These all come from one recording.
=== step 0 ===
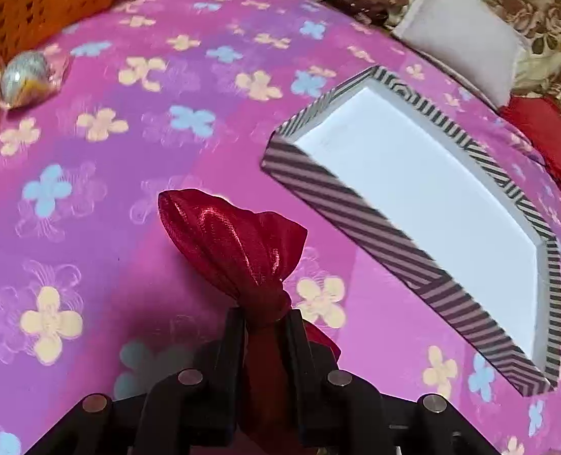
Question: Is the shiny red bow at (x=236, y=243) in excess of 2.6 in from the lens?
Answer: Yep

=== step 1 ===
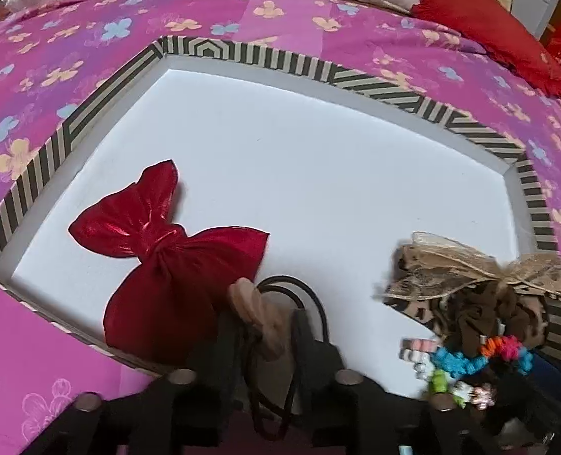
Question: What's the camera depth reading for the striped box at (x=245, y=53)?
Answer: 8.8 in

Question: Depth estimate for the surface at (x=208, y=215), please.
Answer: 6.7 in

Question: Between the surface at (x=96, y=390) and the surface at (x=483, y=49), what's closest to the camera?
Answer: The surface at (x=96, y=390)

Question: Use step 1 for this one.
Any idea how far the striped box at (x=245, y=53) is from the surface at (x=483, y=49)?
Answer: 20.7 in

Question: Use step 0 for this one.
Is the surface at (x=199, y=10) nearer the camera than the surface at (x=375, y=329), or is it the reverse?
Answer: The surface at (x=375, y=329)

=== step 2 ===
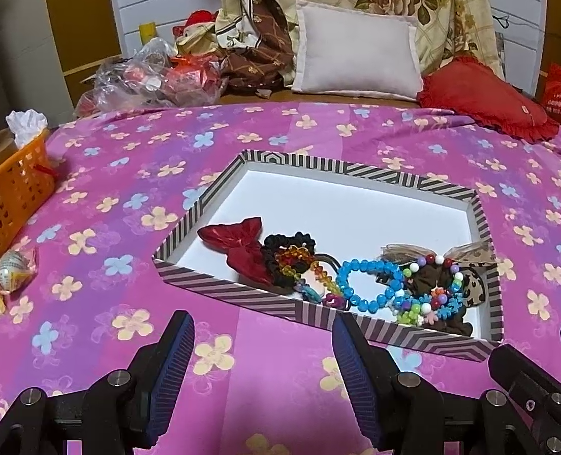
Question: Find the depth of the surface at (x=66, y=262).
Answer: 13.1 in

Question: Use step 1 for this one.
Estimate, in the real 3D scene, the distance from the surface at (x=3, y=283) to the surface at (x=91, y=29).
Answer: 14.7 in

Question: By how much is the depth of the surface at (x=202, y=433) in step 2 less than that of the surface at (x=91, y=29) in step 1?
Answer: 4.5 in

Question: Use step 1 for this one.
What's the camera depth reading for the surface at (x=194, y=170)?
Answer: 7.4 in

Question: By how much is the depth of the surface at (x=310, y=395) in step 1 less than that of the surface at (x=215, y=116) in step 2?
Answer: 23.2 in

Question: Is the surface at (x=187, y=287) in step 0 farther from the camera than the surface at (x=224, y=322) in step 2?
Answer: Nope

